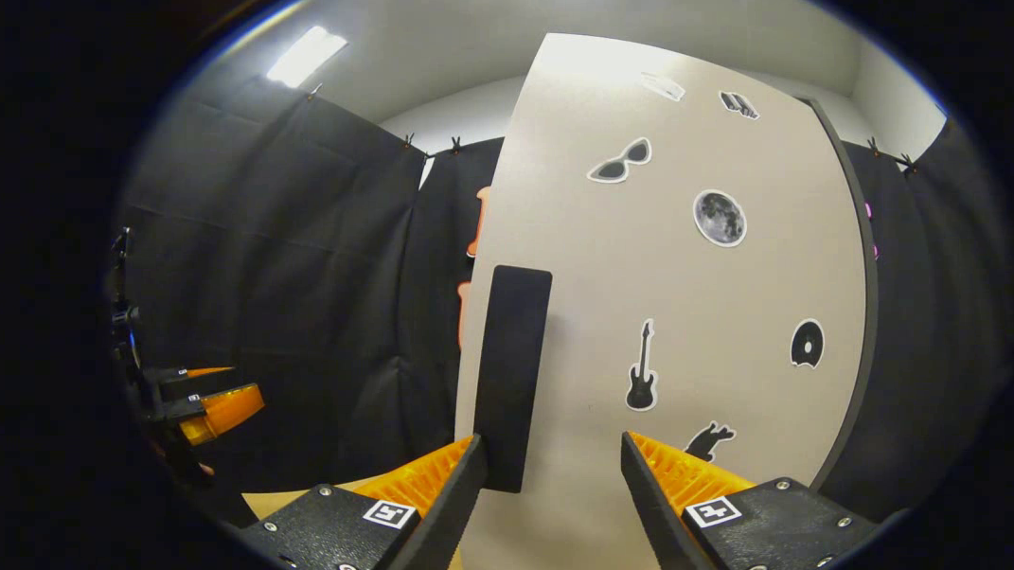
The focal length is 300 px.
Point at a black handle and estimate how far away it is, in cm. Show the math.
Position in the image: (510, 377)
Edges: (479, 375), (536, 383)
Apparent size = √((536 − 479)² + (383 − 375)²) = 58 px
Actual size ≈ 2.9 cm
Depth = focal length × actual size ÷ apparent size = 300 × 2.9 ÷ 58 = 15.0 cm
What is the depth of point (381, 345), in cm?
75.2
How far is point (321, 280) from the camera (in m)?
0.755
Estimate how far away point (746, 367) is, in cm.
17.4
